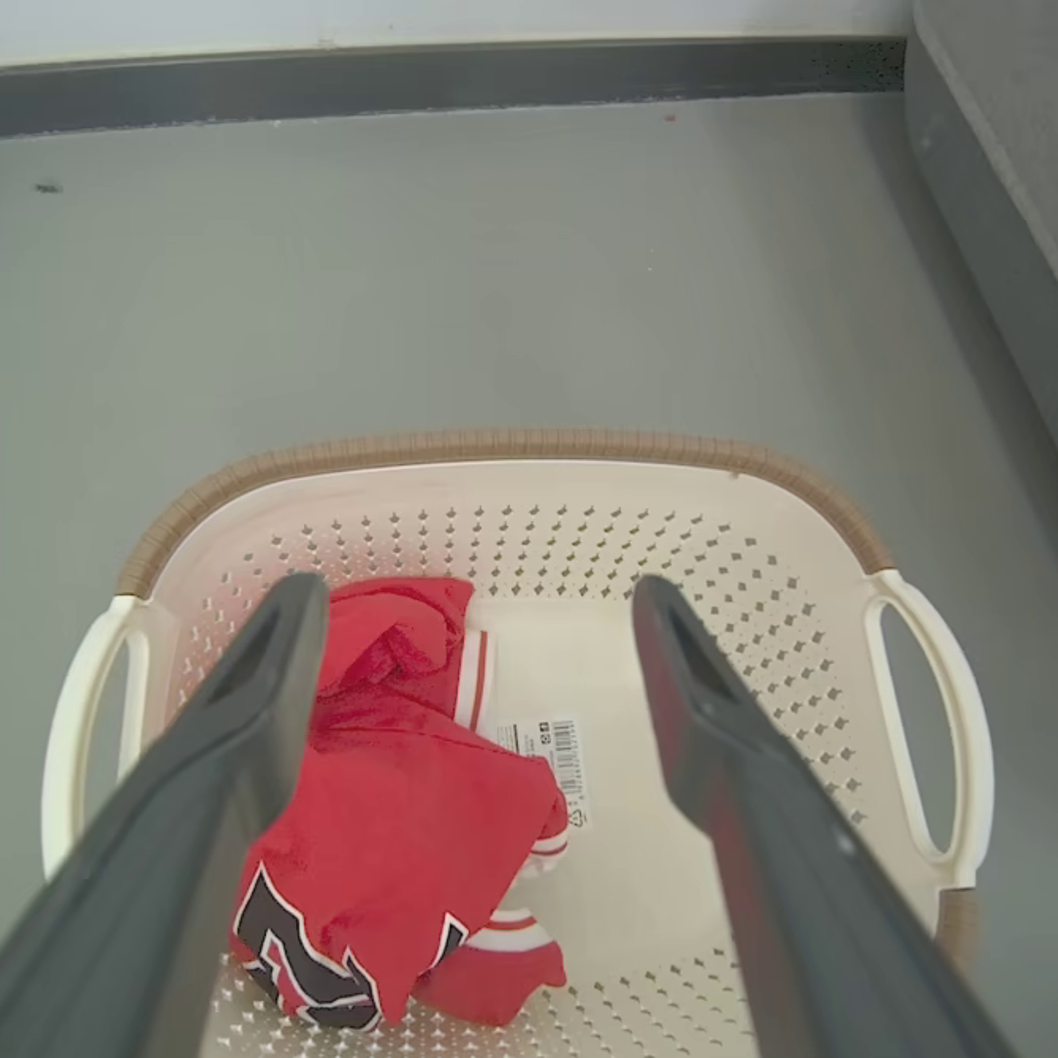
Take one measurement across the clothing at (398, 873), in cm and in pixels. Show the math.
Physical size ≈ 19.2 cm
Edge pixels: (350, 1025), (476, 634)
Size in the image = √((476 − 350)² + (1025 − 634)²) = 411 px
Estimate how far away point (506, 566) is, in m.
0.401
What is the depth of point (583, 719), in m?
0.420
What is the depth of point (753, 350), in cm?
52.4
